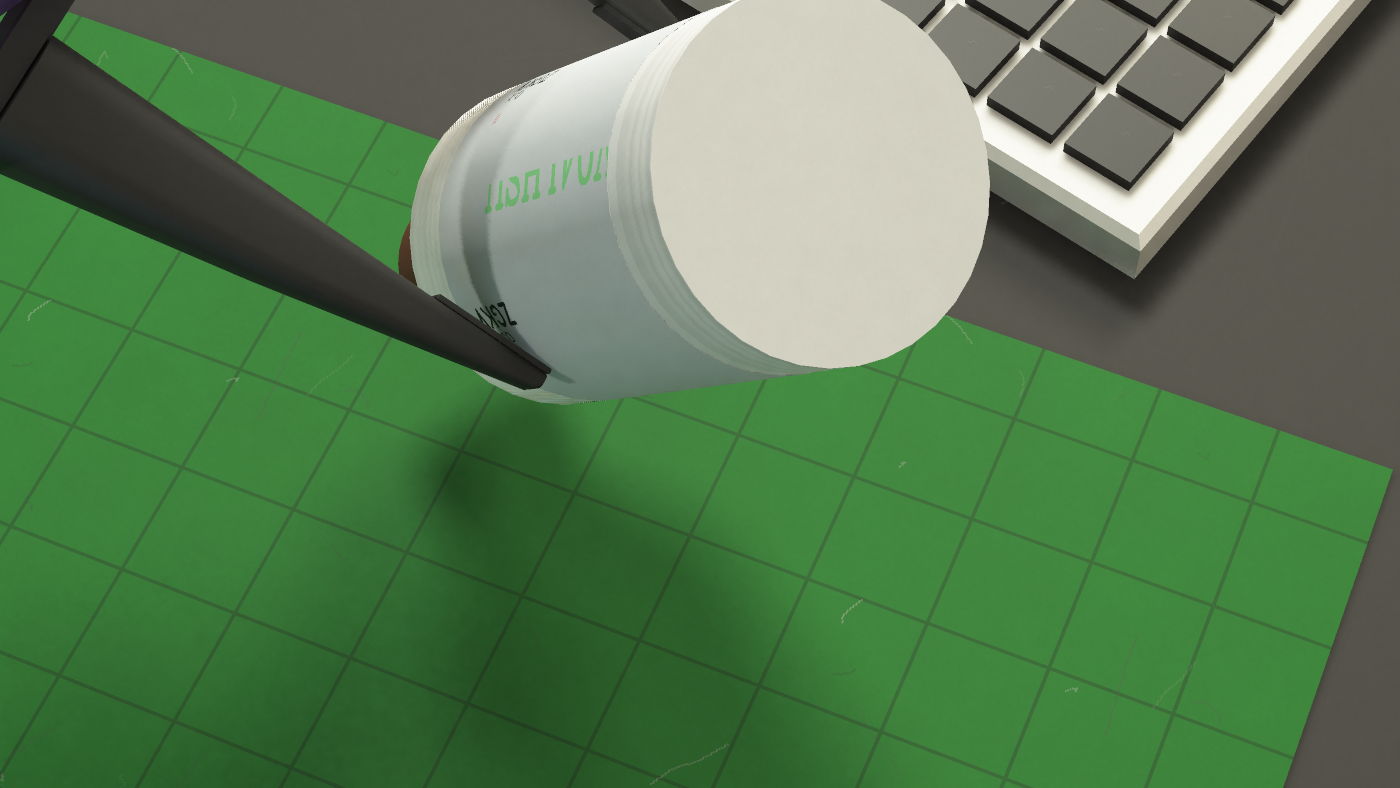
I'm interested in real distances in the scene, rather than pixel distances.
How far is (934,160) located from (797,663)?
136mm

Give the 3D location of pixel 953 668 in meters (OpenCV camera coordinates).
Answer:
(0.048, 0.052, 0.553)

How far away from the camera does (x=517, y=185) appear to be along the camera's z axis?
0.47 meters

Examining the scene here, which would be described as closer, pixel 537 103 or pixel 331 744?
pixel 537 103

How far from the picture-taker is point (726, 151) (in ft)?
1.42

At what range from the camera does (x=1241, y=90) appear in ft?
1.99

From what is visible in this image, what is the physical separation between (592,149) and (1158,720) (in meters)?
0.17

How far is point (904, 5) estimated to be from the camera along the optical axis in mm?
614

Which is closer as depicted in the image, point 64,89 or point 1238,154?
point 64,89

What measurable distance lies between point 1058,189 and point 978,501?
2.70 inches

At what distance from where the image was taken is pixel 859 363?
44.2 cm

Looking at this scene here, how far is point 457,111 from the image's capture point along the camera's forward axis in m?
0.62

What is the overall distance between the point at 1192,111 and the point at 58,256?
23.3 cm

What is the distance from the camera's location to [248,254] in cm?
46.7

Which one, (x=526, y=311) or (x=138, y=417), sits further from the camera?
(x=138, y=417)

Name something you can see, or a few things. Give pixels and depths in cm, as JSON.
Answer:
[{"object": "bottle", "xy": [712, 202], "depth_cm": 43.2}]

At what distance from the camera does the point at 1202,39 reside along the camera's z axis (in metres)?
0.61

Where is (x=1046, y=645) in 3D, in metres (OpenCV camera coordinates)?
(0.065, 0.047, 0.555)
